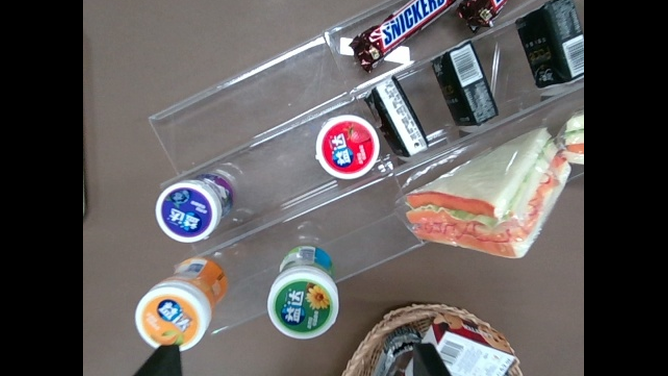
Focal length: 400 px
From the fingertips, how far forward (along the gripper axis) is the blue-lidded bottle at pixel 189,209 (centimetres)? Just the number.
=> 20.5
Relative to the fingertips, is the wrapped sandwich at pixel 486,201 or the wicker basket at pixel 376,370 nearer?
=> wrapped sandwich
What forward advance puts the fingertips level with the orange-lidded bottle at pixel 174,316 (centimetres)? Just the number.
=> 14.7
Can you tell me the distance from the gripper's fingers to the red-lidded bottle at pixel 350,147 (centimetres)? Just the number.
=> 22.3
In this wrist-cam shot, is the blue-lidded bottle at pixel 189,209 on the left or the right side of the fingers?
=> left
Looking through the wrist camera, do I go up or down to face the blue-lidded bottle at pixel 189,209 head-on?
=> up
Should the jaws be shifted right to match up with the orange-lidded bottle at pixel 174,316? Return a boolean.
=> False
